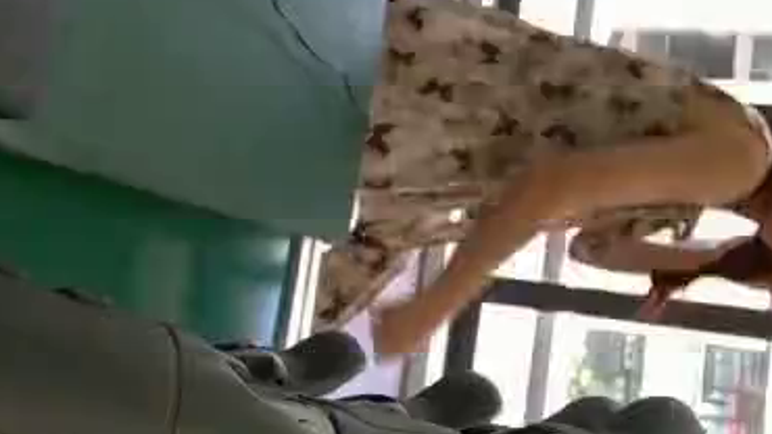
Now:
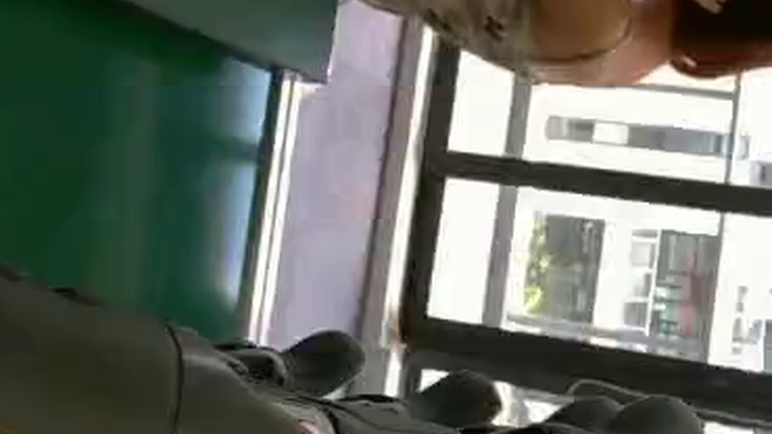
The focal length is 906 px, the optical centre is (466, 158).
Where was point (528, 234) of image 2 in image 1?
[567, 360]
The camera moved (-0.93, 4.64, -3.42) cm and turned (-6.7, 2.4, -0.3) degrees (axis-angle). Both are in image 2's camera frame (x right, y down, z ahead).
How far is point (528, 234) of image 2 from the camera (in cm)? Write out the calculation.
Match in image 1: (567, 360)
Lens distortion: small
Corrected for the turn = (567, 360) rotated by (6.7, -2.4, 0.3) degrees = (526, 251)
Disparity in y = 251 - 234 = 17 px
Pixels from centre = 251 - 158 = 93 px
Depth = (focal length · move down - pixels from centre · move ahead) / disparity = (906 · 4.64 - 93 · (-3.42)) / 17 = (4203.84 - (-318.06)) / 17 = 4521.9 / 17 = 266.0 cm
